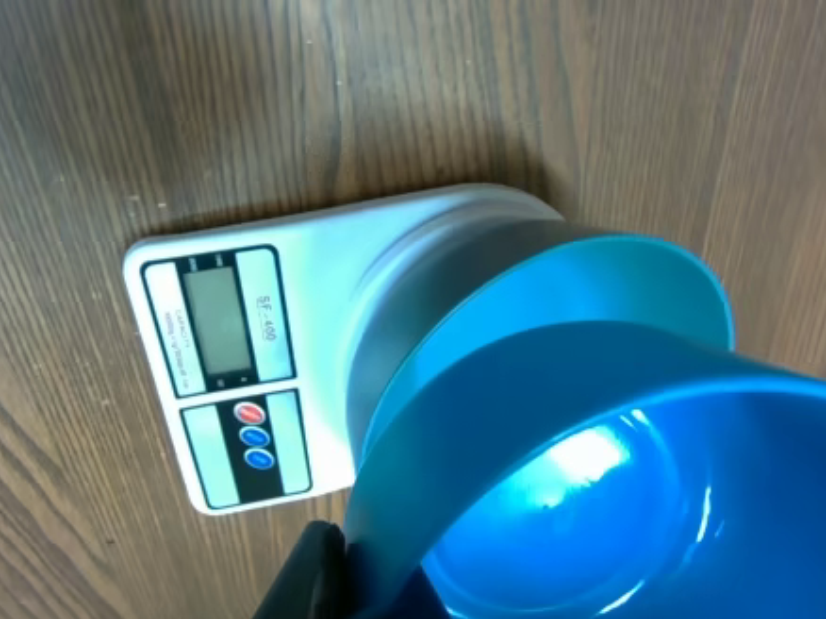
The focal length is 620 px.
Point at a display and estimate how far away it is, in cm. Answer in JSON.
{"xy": [217, 314], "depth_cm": 26.3}
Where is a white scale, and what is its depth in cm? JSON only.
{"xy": [289, 304], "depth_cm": 26.9}
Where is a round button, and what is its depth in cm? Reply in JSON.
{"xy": [259, 459], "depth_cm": 30.9}
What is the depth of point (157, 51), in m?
0.223
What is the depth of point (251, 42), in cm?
23.2
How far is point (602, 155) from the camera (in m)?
0.311
